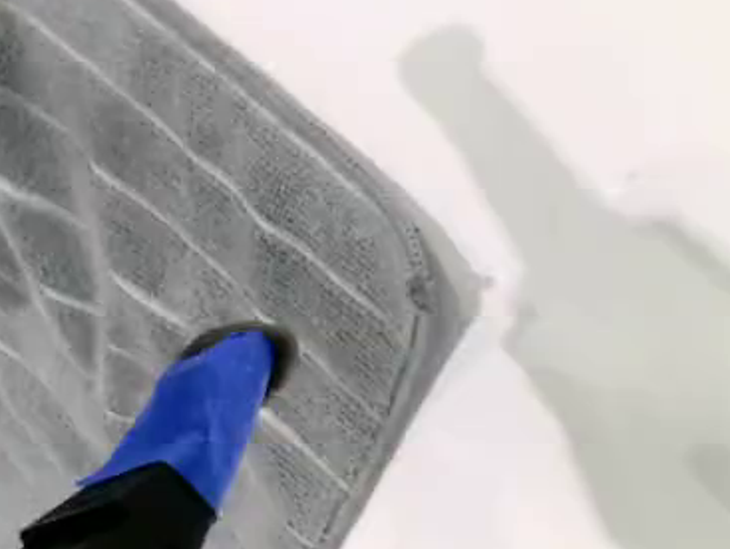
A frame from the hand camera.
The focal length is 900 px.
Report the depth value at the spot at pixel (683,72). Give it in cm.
Depth: 16.7 cm.
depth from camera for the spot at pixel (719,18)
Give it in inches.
It's roughly 6.3 in from the lens.
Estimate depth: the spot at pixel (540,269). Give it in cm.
Its depth is about 19.4 cm.
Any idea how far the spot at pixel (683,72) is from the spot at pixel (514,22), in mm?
Approximately 35 mm.
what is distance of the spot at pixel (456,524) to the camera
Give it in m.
It's about 0.227 m away.
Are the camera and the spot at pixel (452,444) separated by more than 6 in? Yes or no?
Yes
